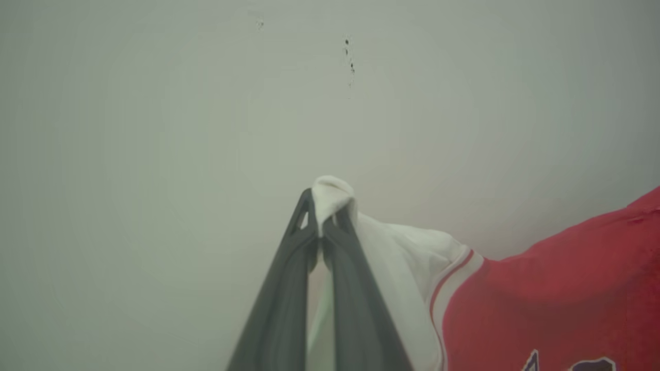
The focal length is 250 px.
**Could you tell me how far apart the point at 455,219 and the pale plain wall @ 154,129 really are?**
39.0 cm

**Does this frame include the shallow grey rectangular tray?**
no

